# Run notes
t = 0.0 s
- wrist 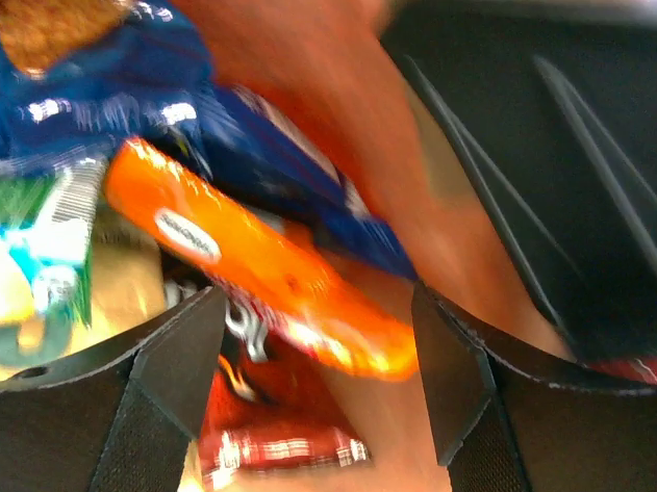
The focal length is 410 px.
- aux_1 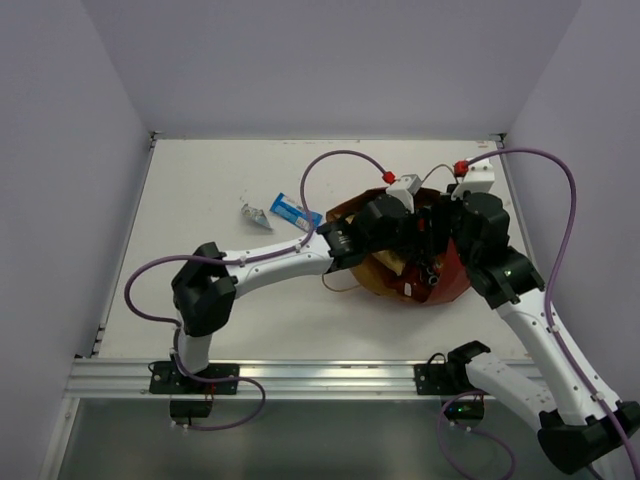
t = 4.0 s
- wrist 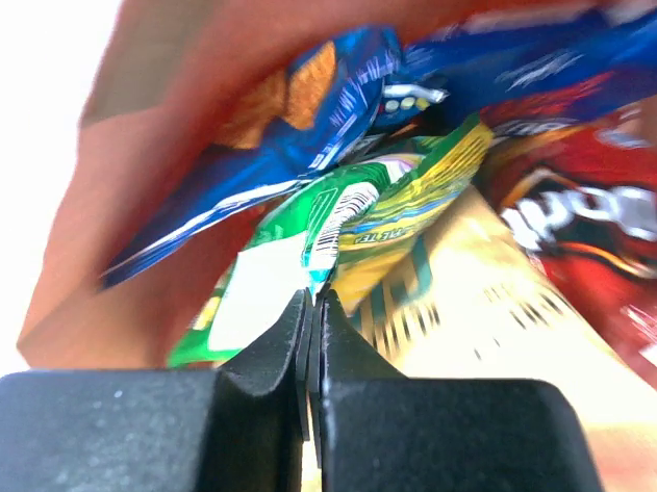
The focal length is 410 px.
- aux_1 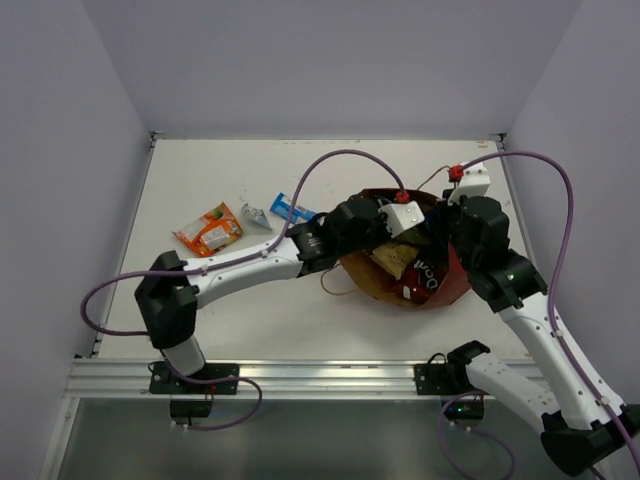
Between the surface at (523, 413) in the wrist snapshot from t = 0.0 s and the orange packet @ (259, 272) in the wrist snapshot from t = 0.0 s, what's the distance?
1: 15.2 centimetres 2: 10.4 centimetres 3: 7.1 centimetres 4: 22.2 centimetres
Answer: 2
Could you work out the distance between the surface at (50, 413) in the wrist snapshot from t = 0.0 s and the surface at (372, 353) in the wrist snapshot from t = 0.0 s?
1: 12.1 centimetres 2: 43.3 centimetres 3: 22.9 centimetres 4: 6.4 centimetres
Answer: 1
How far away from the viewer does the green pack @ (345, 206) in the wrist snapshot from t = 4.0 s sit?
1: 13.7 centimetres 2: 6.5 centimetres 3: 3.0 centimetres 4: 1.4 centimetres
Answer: 1
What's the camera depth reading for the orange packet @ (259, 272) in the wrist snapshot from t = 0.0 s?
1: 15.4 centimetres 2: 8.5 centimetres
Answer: 1
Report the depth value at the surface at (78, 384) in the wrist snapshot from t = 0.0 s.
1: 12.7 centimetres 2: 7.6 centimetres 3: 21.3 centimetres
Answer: 2
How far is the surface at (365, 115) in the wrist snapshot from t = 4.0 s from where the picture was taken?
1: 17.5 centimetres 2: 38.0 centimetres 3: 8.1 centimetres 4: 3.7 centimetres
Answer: 1
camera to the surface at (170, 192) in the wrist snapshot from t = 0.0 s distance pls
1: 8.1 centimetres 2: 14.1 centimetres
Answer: 2
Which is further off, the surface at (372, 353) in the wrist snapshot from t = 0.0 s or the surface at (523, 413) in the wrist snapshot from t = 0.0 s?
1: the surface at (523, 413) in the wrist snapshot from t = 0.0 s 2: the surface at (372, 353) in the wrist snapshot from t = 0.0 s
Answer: 2
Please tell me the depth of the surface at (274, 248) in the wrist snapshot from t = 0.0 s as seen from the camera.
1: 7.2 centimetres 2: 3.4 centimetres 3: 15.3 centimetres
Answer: 3
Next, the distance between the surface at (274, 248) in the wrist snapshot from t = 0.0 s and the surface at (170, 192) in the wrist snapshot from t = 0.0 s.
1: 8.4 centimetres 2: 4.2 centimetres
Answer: 2
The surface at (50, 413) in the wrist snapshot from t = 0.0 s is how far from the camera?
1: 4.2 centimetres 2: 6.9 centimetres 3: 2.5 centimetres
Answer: 2
